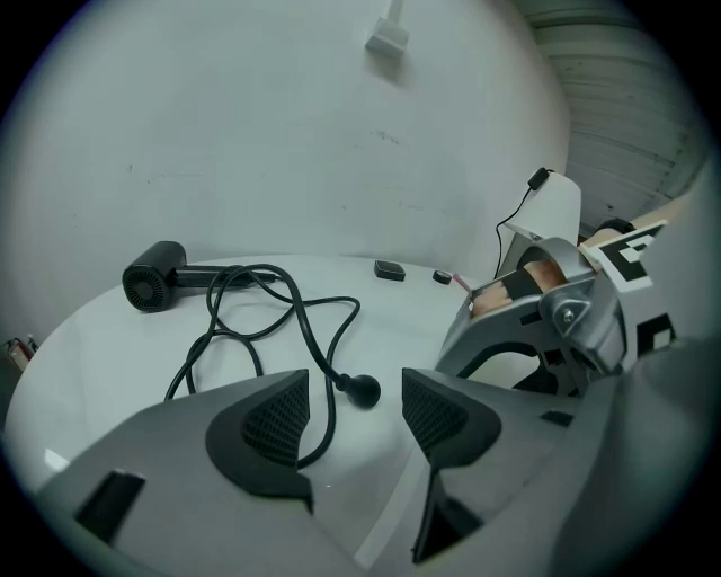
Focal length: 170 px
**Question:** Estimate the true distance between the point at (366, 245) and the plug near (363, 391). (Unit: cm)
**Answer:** 37.5 cm

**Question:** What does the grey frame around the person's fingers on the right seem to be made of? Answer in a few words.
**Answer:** Plastic, possibly with metal parts

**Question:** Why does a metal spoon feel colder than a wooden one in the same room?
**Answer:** Metal conducts heat away from your hand faster than wood does.

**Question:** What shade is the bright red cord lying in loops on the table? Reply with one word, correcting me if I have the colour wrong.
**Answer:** Black

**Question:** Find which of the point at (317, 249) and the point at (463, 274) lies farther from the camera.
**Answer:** the point at (463, 274)

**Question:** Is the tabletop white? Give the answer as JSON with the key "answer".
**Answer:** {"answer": "yes"}

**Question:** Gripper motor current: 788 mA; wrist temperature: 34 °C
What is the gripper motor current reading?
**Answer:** 788 mA

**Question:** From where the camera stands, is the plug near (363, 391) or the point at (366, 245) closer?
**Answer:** the plug near (363, 391)

